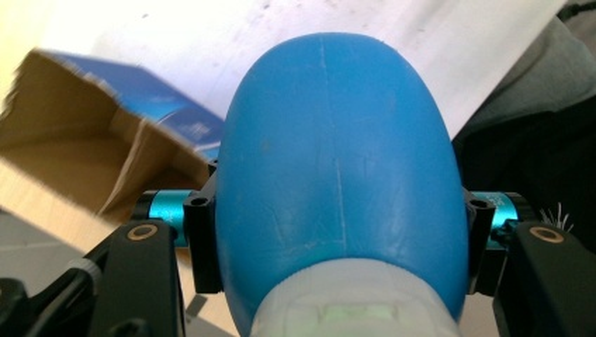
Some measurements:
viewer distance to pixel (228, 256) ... 72 millimetres
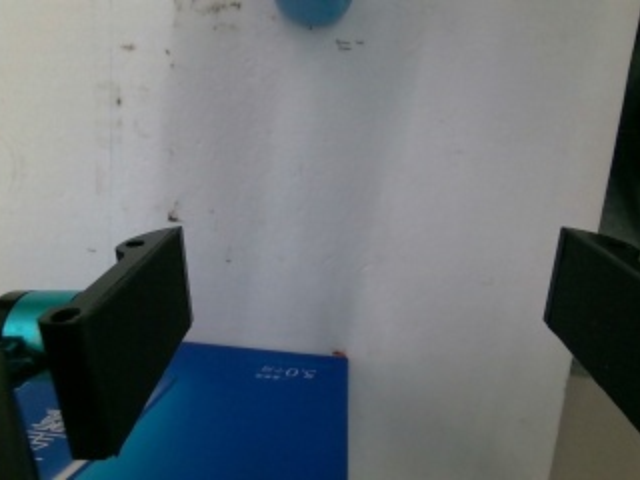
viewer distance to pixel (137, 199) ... 270 millimetres
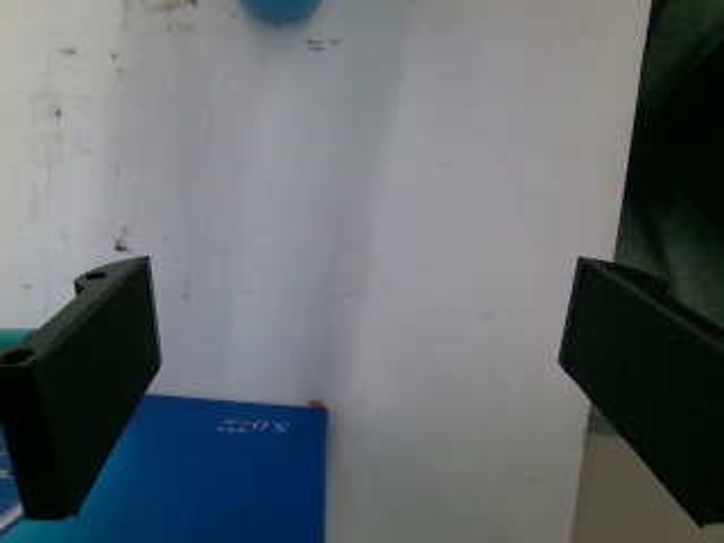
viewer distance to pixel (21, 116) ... 239 millimetres
